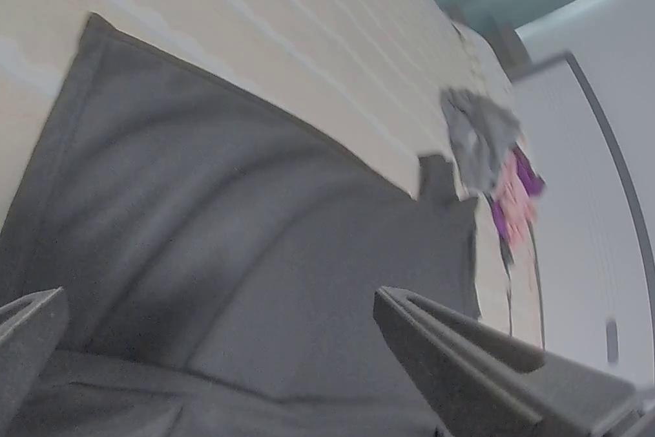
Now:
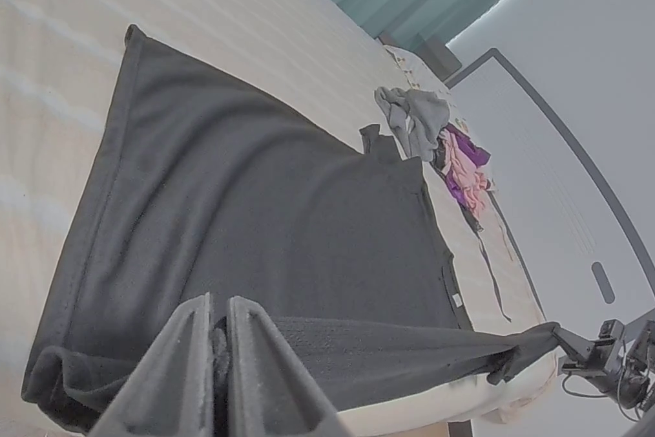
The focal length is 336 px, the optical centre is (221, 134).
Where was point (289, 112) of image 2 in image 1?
[334, 153]
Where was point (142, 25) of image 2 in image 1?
[116, 8]
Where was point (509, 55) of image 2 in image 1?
[584, 64]
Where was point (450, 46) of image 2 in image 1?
[522, 34]
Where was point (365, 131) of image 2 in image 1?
[424, 161]
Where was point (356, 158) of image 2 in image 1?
[406, 207]
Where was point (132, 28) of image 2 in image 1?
[92, 20]
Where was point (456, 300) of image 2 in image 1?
hidden
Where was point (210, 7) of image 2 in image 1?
out of view
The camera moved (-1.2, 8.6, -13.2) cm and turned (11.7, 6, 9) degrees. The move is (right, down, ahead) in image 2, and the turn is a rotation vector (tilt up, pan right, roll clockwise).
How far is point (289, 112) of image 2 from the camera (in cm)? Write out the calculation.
In image 1: (334, 153)
Lens distortion: small
Corrected for the turn = (334, 153) rotated by (-11.7, -6, -9) degrees = (306, 206)
Shift in y = 206 - 112 = 94 px
Pixels from centre = 206 - 134 = 72 px
Depth = (focal length * move down - pixels from centre * move ahead) / shift = (336 * 8.6 - 72 * (-13.2)) / 94 = (2889.6 - (-950.4)) / 94 = 3840 / 94 = 40.9 cm
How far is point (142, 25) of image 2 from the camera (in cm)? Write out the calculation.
In image 1: (116, 8)
Lens distortion: too large to triangulate
Depth by eye ~ 33.8 cm
